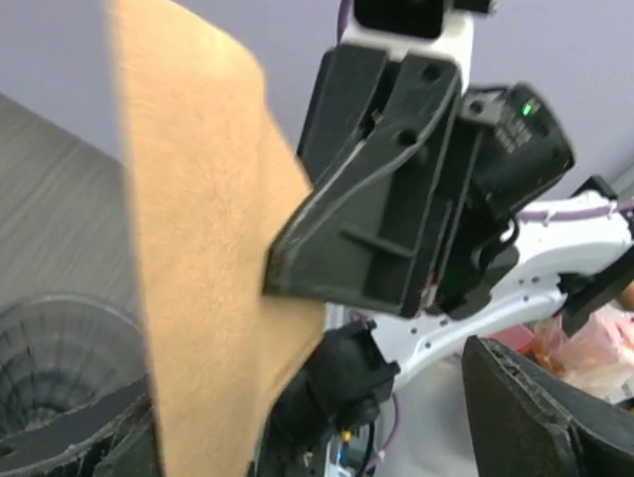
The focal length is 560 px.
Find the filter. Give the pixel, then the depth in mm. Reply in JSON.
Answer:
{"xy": [196, 320], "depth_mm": 111}

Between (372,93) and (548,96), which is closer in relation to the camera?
(372,93)

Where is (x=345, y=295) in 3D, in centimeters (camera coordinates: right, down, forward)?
(1.0, 1.9, 18.8)

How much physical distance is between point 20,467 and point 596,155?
74.2cm

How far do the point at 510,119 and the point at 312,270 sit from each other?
0.18 m

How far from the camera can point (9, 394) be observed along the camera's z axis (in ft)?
1.07

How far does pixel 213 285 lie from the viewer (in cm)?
11.5

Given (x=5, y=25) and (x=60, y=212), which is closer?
(x=60, y=212)

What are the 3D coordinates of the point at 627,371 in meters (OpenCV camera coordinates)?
(0.447, 0.191, 0.762)

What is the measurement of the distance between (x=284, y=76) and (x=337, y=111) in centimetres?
47.8

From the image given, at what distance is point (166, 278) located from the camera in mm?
100

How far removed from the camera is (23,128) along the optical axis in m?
0.67

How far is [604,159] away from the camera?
688mm

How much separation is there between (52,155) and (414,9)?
54.2cm

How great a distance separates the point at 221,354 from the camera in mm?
132

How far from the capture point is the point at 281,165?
148 millimetres

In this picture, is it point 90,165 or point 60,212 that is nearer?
point 60,212

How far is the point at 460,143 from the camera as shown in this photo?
23.6cm
